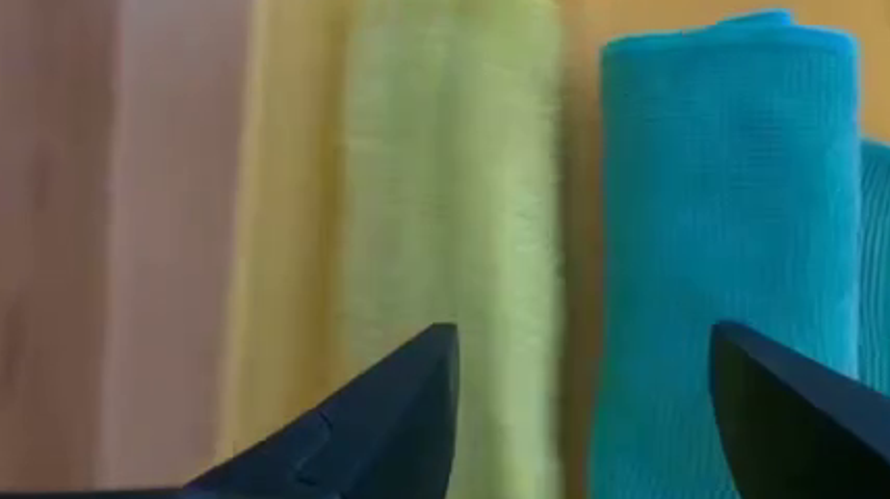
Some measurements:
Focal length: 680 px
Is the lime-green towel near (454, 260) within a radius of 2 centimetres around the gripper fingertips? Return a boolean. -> false
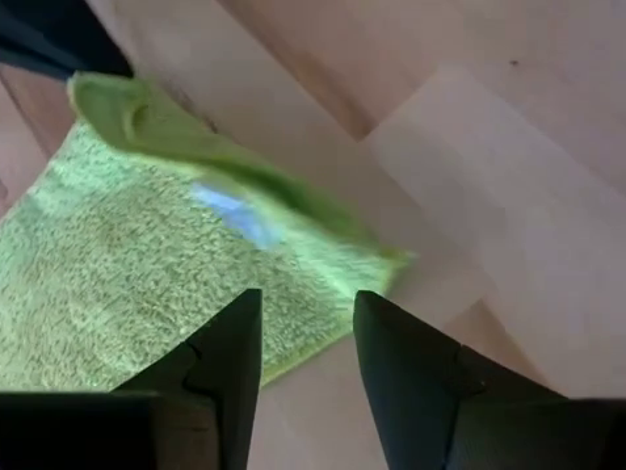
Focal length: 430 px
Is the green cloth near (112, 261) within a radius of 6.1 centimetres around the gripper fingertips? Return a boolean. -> false
